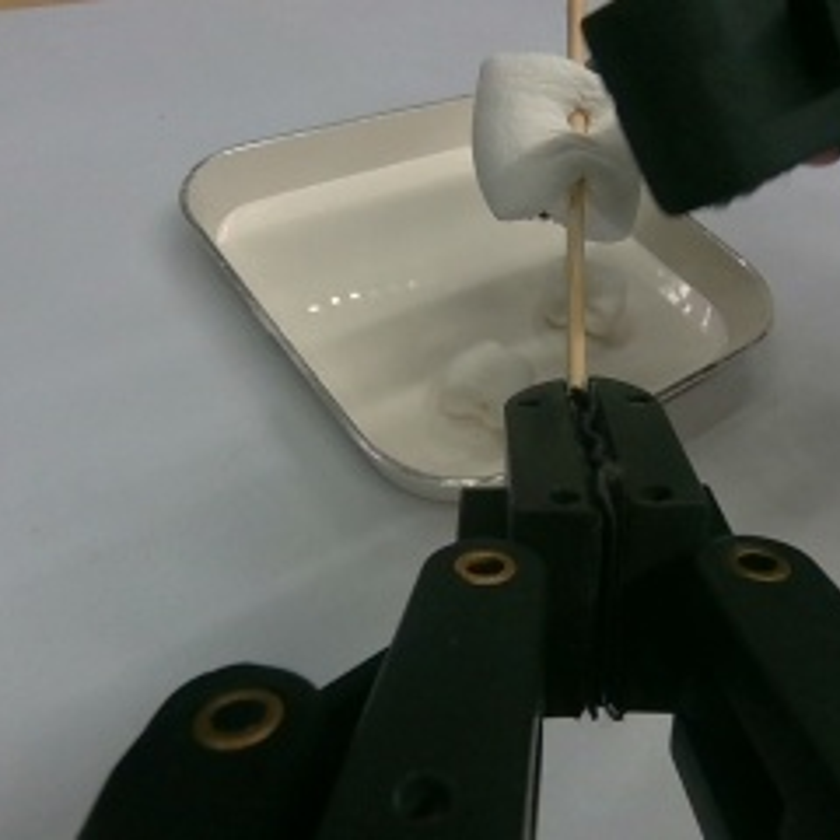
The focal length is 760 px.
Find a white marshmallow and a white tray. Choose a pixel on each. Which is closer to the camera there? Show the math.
White marshmallow: at (537, 155), depth: about 14.5 cm
White tray: at (383, 274), depth: about 24.6 cm
Compare the depths: 14.5 < 24.6
Closer: white marshmallow
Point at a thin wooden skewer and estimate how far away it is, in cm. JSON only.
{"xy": [579, 201], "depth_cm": 15.7}
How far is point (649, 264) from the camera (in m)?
0.27
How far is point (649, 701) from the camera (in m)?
0.08
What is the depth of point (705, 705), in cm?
7.2
